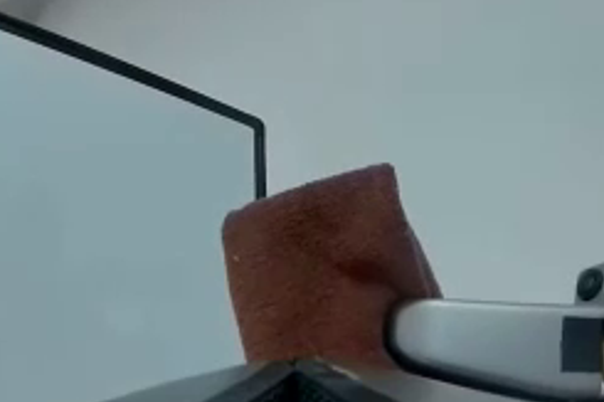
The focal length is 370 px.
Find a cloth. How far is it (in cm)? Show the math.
Position in the image: (321, 267)
Edges: (233, 308), (423, 254)
Size in pixels = sqrt((423 - 233)^2 + (308 - 254)^2) = 198 px
True size ≈ 7.4 cm
Distance from the camera = focal length * true size / size in pixels = 370 * 7.4 / 198 = 13.8 cm
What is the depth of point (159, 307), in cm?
36.5
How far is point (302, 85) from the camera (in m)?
0.847
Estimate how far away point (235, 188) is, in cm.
48.7
